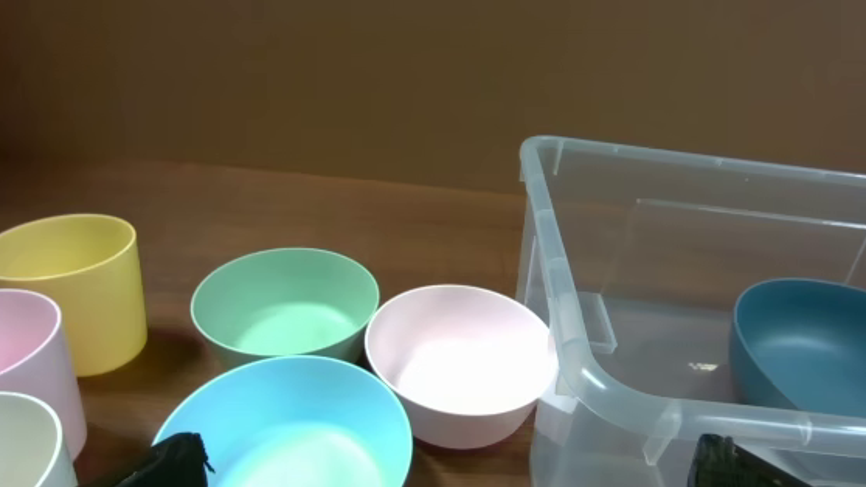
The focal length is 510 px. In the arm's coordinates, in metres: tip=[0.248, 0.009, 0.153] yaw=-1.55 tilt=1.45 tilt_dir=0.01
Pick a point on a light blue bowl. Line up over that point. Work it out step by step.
Light blue bowl: at (289, 456)
Where the gripper would land: below the picture
Error right in the picture ~ -0.075 m
Error up in the picture ~ 0.120 m
Picture right, in the arm's axes = (cos(yaw), sin(yaw)) = (cos(-1.55), sin(-1.55)) = (0.021, -1.000)
Picture up, in the arm's axes = (-sin(yaw), cos(yaw)) = (1.000, 0.021)
Move = error right * picture right + error up * picture up = -0.075 * (0.021, -1.000) + 0.120 * (1.000, 0.021) = (0.118, 0.078) m
Goal = tip + move = (0.248, 0.009) + (0.118, 0.078) = (0.366, 0.087) m
Distance to move = sqrt(0.118**2 + 0.078**2) = 0.141 m
Lined up before moving (within 0.02 m)? 0.141 >= 0.02, so no
